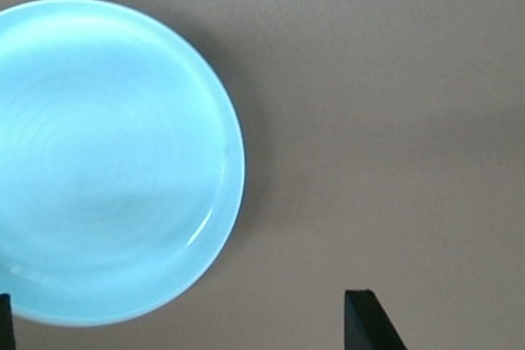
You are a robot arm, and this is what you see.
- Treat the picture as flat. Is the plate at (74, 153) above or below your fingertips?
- The plate at (74, 153) appears above the fingertips in the picture.
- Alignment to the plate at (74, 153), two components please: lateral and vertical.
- For the TCP to aim directly at the plate, the required in-plane correction is 6.9 cm left and 0.9 cm up.
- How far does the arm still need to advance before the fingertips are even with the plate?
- Depth-wise, along the approach, the plate lies in front of the fingers by 16.4 cm.
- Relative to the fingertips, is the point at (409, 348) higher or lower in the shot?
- In the shot, the point at (409, 348) appears lower than the fingertips.
